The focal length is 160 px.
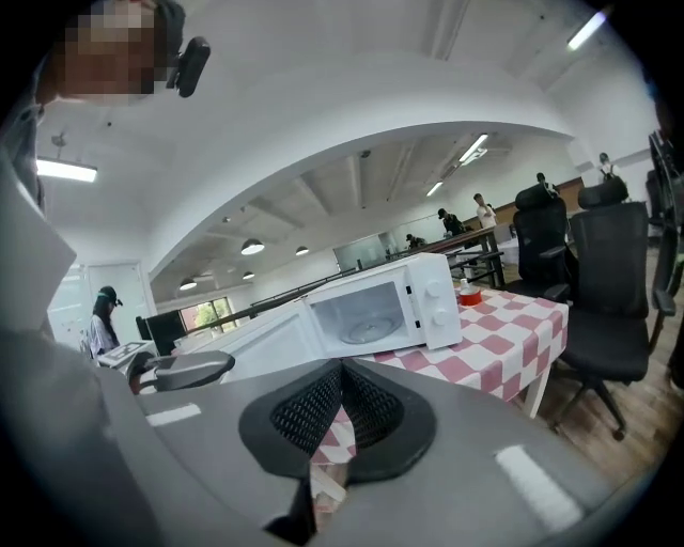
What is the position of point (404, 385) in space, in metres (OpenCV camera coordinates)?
(0.031, 0.055, 0.069)

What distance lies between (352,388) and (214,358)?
0.447 ft

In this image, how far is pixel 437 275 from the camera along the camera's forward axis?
14.01 inches

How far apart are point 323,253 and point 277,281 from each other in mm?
1733

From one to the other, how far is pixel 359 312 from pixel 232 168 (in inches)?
77.10

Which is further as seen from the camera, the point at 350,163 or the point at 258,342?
the point at 350,163

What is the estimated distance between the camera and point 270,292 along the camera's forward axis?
495.6cm

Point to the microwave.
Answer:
[395,303]

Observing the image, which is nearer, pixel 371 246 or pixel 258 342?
pixel 258 342

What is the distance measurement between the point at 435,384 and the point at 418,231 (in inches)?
218.84

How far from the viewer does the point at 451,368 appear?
0.30m

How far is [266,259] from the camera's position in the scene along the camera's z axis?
5.01 m

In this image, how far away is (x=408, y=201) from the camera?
4798 millimetres

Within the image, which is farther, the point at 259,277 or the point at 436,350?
the point at 259,277

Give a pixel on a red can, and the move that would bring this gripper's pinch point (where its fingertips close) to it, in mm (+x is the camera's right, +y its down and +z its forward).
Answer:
(468, 297), offset (503, 33, 434)

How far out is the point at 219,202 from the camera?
1415 millimetres

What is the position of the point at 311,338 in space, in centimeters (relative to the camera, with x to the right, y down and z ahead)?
(-10.2, 20.3, 49.8)

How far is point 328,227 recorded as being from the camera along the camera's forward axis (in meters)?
4.95

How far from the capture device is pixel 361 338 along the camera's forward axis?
53.4cm
